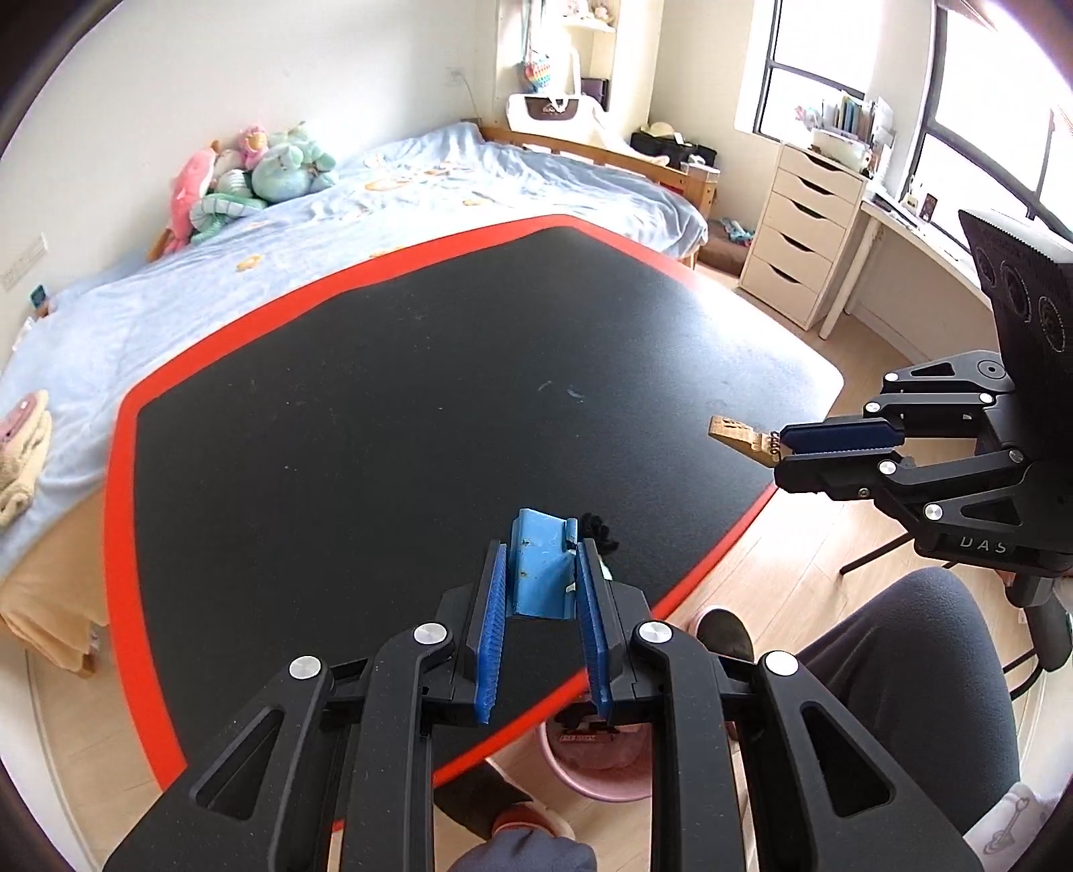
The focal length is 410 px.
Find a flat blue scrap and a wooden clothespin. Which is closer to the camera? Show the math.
Flat blue scrap: pixel (536, 576), depth ≈ 11.3 cm
Wooden clothespin: pixel (734, 434), depth ≈ 15.6 cm
Comparison: 11.3 < 15.6
Closer: flat blue scrap
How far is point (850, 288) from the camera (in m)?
1.12
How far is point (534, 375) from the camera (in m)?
0.34
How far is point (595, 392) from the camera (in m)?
0.33
